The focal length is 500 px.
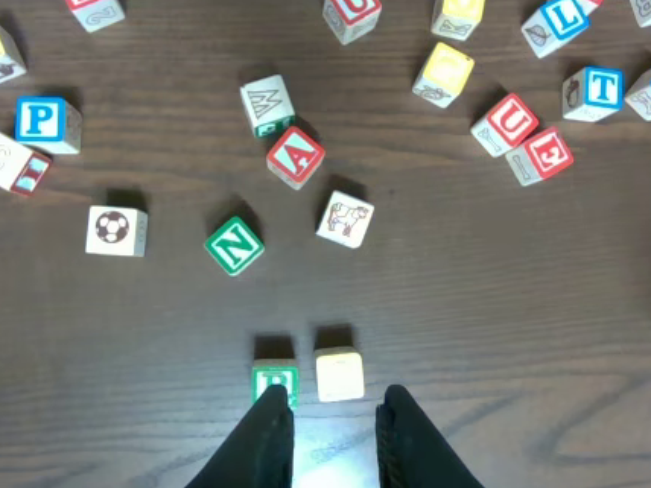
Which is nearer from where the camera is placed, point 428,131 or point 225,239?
point 225,239

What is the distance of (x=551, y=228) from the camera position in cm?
38.0

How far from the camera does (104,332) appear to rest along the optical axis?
0.343 metres

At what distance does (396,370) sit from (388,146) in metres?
0.166

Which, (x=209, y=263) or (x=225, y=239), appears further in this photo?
(x=209, y=263)

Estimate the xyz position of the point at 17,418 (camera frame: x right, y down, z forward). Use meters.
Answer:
(-0.208, 0.118, 0.334)

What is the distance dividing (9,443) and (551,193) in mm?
428

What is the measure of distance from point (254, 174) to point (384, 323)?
0.144 meters

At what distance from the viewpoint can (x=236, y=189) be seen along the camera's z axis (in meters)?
0.358

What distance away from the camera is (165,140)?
0.355 metres

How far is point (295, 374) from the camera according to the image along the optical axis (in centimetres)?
32.6

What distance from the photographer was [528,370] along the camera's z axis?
1.217ft

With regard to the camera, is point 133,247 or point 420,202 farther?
point 420,202

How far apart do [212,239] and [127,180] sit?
83 millimetres

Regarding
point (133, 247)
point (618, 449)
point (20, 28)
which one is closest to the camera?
point (133, 247)

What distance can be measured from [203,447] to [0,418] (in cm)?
13.6

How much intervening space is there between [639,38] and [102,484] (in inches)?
20.91

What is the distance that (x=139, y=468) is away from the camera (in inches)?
13.37

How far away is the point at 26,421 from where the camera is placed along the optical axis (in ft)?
1.096

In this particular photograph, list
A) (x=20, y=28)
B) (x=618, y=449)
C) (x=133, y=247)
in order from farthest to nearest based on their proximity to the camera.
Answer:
(x=618, y=449)
(x=20, y=28)
(x=133, y=247)

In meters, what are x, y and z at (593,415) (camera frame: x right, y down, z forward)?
(0.205, 0.131, 0.374)

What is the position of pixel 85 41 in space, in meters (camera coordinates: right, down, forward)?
(-0.173, -0.146, 0.354)

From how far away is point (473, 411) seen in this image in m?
0.365
